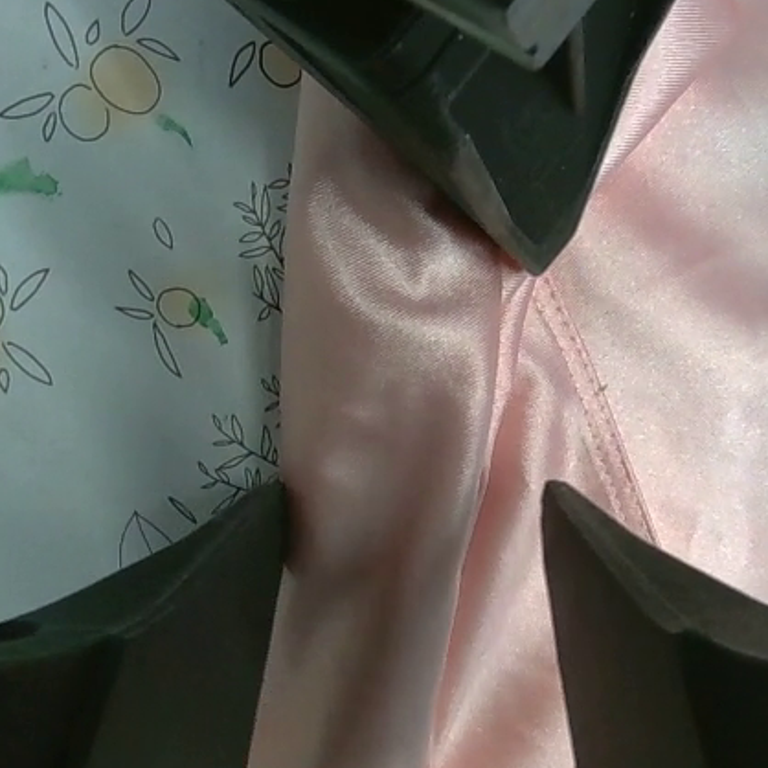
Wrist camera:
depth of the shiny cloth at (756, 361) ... 7.1 inches
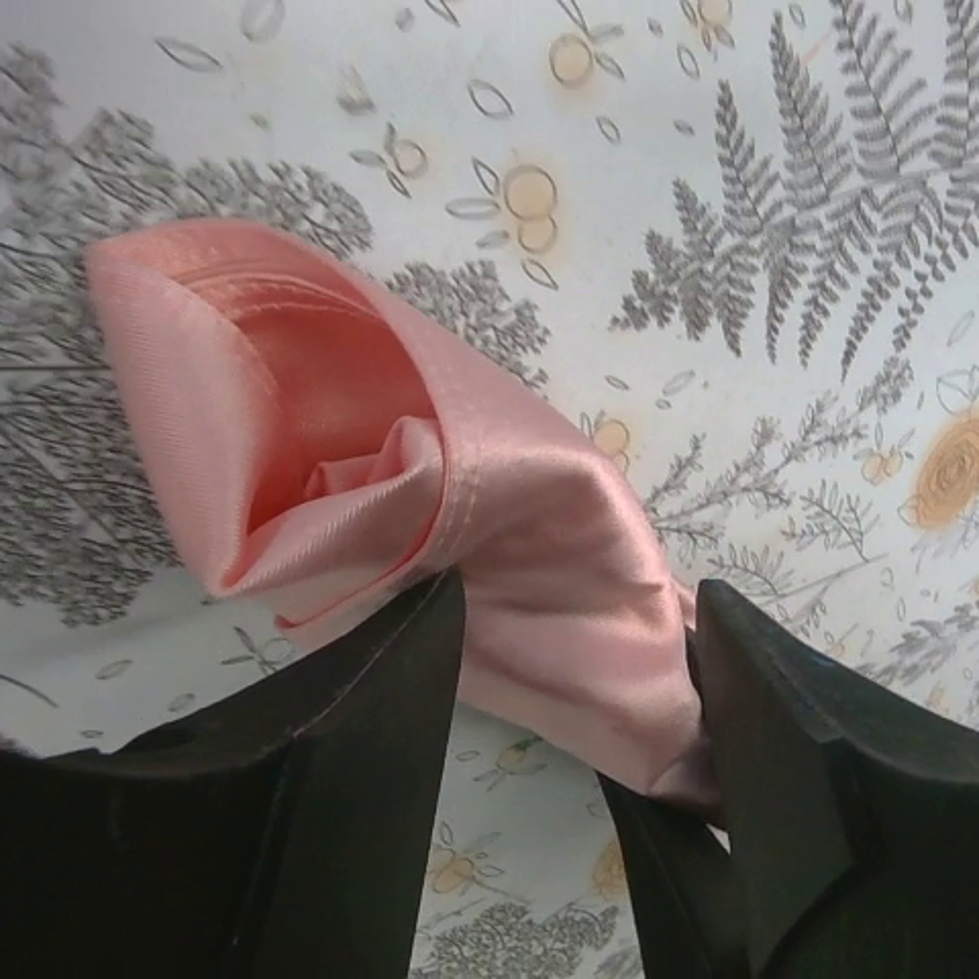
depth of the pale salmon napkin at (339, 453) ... 5.7 inches
